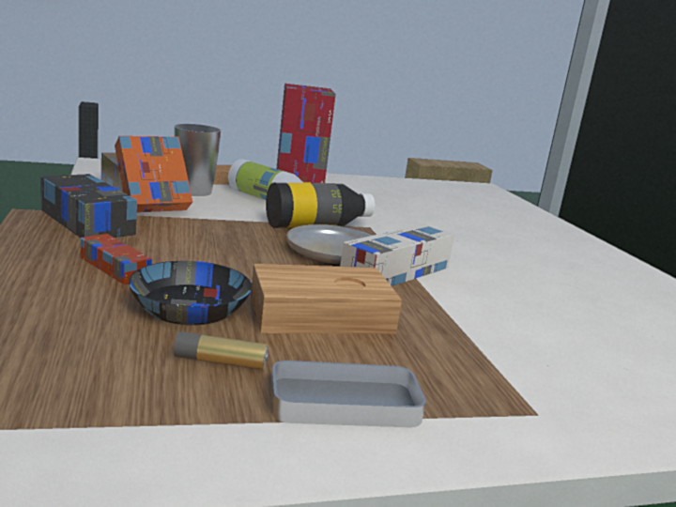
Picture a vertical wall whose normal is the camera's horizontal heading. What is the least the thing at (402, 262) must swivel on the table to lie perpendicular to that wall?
40 degrees.

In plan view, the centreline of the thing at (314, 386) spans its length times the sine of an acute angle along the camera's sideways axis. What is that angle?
80 degrees.

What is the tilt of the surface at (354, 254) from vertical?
0 degrees.

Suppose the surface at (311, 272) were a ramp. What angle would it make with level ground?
0 degrees.

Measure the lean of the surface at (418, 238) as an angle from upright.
89 degrees.

